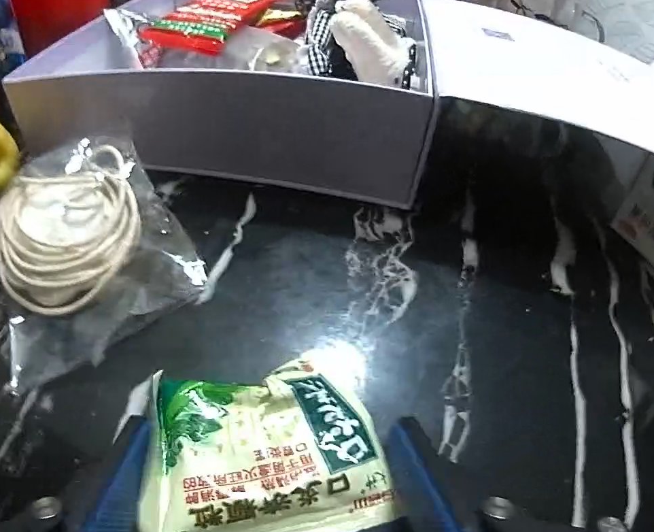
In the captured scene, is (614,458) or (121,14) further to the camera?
(121,14)

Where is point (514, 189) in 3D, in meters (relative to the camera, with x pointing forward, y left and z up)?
(0.216, -0.105, 0.044)

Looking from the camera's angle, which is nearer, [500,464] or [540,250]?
[500,464]

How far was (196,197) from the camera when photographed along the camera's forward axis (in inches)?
7.33

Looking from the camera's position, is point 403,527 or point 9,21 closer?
point 403,527

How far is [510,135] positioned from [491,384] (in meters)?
0.105

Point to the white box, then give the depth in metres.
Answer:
(282, 133), 0.173 metres

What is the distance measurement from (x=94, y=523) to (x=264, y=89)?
157mm

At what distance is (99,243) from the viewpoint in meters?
0.132

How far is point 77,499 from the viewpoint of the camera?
64 millimetres

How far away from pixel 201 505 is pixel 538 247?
18.1 cm

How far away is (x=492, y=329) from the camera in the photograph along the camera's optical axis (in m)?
0.153

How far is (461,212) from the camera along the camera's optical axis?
19.6 cm

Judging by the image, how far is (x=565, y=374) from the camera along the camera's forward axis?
0.469ft

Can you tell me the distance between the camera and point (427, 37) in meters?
0.206

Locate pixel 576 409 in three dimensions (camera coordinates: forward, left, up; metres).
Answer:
(0.133, -0.098, -0.051)

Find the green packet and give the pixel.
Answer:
(262, 473)

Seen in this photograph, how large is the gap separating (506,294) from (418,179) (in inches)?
2.42

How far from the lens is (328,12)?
0.770ft
